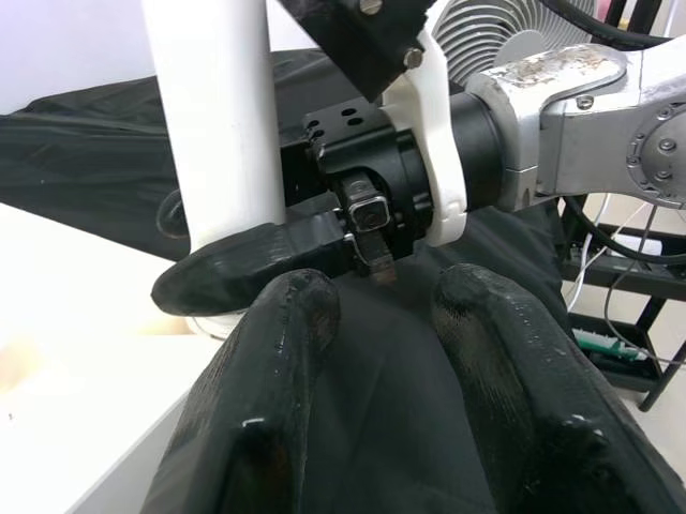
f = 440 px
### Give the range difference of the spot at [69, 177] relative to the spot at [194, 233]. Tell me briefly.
By about 189 millimeters.

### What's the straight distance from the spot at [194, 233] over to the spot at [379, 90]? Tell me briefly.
Straight line: 79 millimeters.

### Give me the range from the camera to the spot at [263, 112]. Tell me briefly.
Approximately 139 millimeters.

